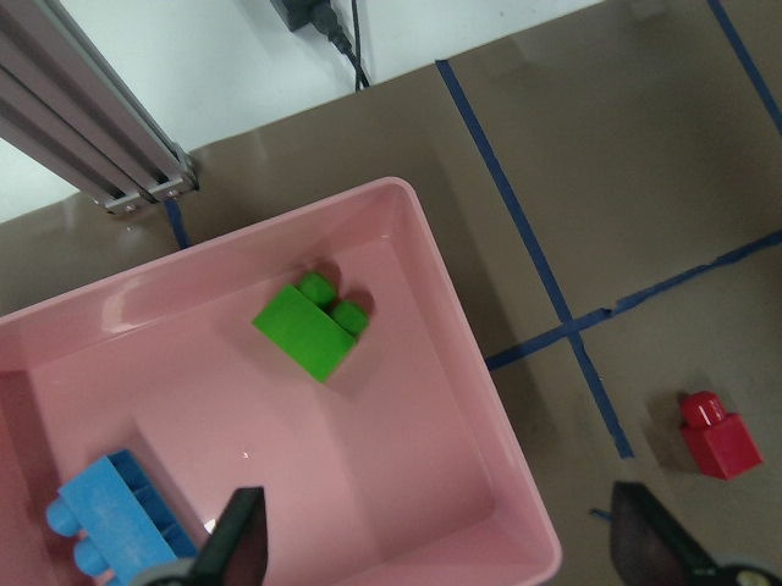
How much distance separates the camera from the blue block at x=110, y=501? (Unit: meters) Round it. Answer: Approximately 0.36 m.
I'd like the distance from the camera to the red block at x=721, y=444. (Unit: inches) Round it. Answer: 15 in or so.
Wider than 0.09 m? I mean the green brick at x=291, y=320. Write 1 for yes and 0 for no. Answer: 0
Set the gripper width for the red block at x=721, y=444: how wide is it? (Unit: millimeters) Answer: Close to 41 mm.
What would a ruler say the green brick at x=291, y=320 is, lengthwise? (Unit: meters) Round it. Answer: My estimate is 0.06 m.
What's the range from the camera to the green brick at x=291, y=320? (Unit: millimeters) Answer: That's 385 mm.
